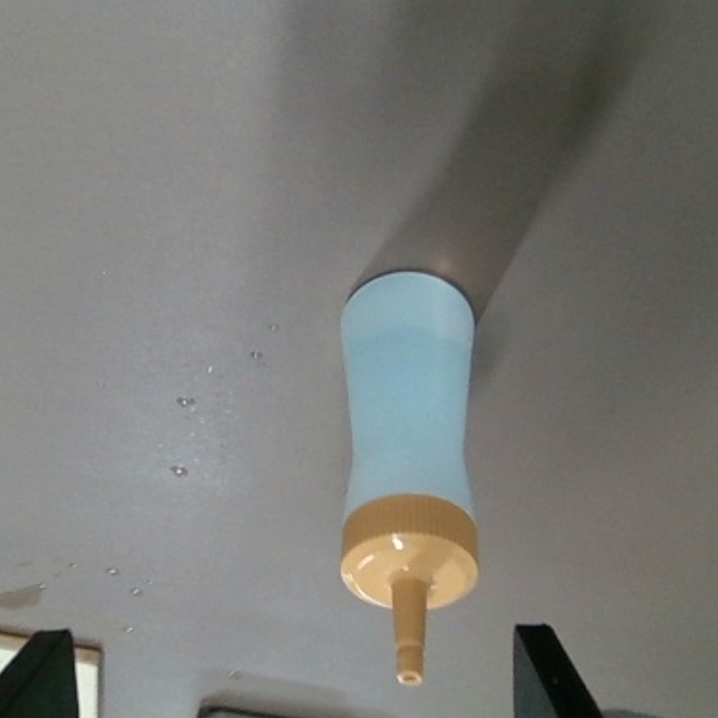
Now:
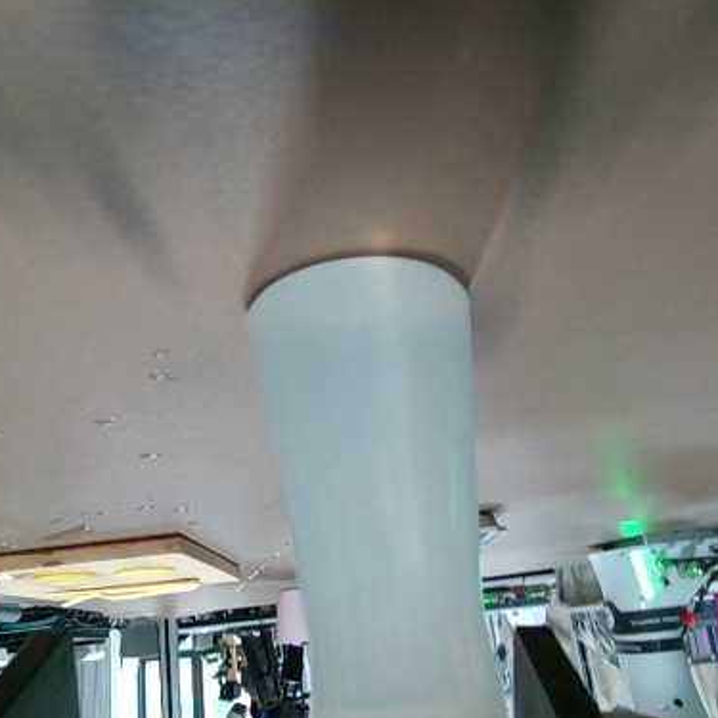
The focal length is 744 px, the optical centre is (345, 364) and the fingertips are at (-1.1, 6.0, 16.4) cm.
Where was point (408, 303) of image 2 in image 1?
[448, 324]
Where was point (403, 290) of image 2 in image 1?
[447, 311]
